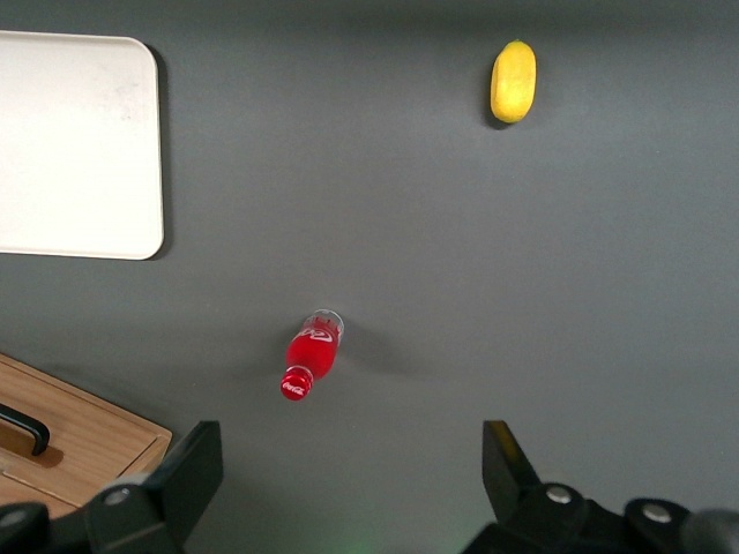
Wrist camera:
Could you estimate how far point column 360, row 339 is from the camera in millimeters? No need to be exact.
611 mm
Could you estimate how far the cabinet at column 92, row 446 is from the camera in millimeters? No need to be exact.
557 mm
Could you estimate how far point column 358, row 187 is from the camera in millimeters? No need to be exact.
571 mm
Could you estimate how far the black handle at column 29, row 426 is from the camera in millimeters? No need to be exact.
499 mm
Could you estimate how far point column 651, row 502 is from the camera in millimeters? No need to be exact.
91 mm
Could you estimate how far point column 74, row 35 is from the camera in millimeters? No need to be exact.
541 mm
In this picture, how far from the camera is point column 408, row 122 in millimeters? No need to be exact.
554 mm
